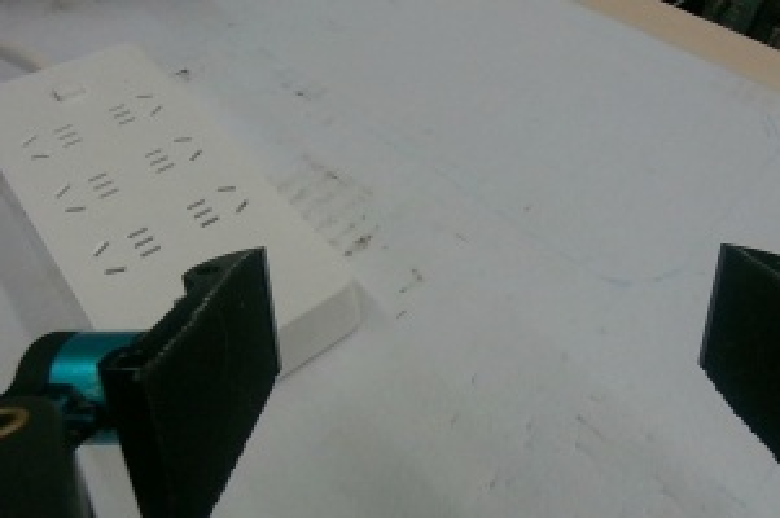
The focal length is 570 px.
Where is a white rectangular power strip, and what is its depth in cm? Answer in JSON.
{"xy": [141, 182], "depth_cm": 24.0}
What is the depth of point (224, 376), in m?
0.088
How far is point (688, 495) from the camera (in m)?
0.196
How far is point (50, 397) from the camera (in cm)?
7.4
